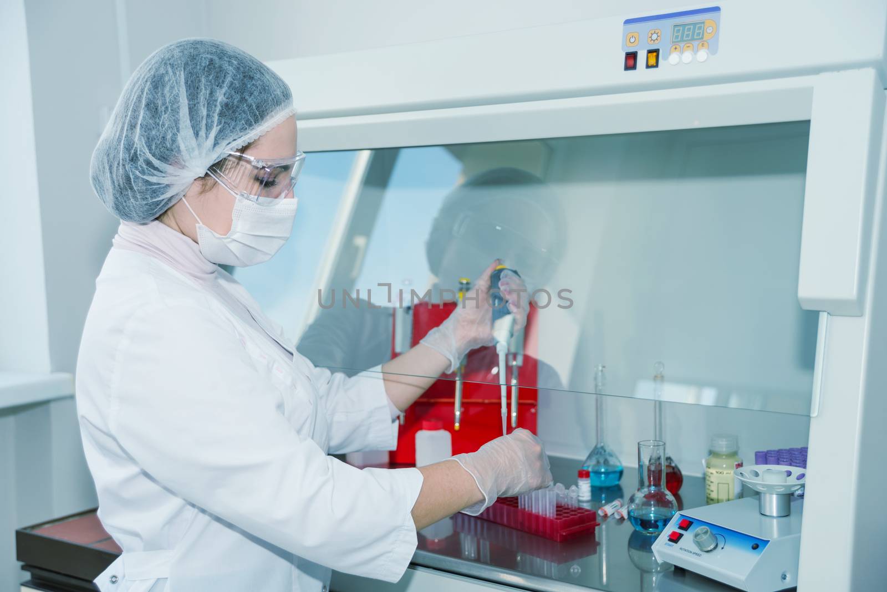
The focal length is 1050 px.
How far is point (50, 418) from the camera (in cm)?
194.0
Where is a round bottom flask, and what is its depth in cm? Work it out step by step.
Location: (651, 490)
Edges: (650, 534), (652, 439)
Size in pixels = sqrt((652 - 650)^2 + (534 - 439)^2) = 95 px
Actual size: about 13.2 cm
Distance = focal length * actual size / size in pixels = 1050 * 13.2 / 95 = 145.9 cm
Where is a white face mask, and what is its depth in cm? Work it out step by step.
Location: (248, 233)
Edges: (200, 250), (295, 216)
Size in pixels = sqrt((295 - 200)^2 + (250 - 216)^2) = 101 px
Actual size: about 12.5 cm
Distance = focal length * actual size / size in pixels = 1050 * 12.5 / 101 = 130.0 cm
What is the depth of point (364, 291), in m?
1.755
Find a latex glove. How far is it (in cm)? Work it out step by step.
Location: (478, 316)
Edges: (437, 351), (521, 279)
Size in pixels = sqrt((521 - 437)^2 + (351 - 279)^2) = 111 px
Actual size: about 16.9 cm
Distance = focal length * actual size / size in pixels = 1050 * 16.9 / 111 = 159.9 cm
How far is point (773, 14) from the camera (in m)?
1.218
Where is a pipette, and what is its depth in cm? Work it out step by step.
Location: (502, 336)
Edges: (500, 265), (505, 433)
Size in pixels = sqrt((505 - 500)^2 + (433 - 265)^2) = 168 px
Actual size: about 26.1 cm
Distance = focal length * actual size / size in pixels = 1050 * 26.1 / 168 = 163.1 cm
